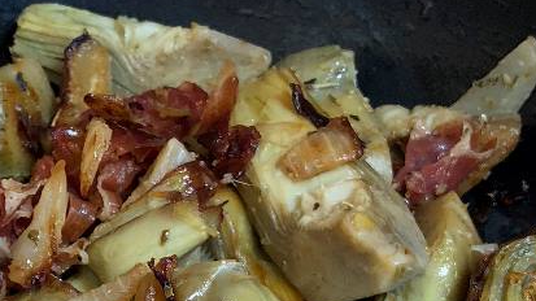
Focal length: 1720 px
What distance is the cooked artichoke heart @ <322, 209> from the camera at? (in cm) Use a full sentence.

In this image, the depth of the cooked artichoke heart @ <322, 209> is roughly 34.6 cm.

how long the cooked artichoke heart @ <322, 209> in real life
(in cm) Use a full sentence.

At full length, the cooked artichoke heart @ <322, 209> measures close to 5.0 cm.

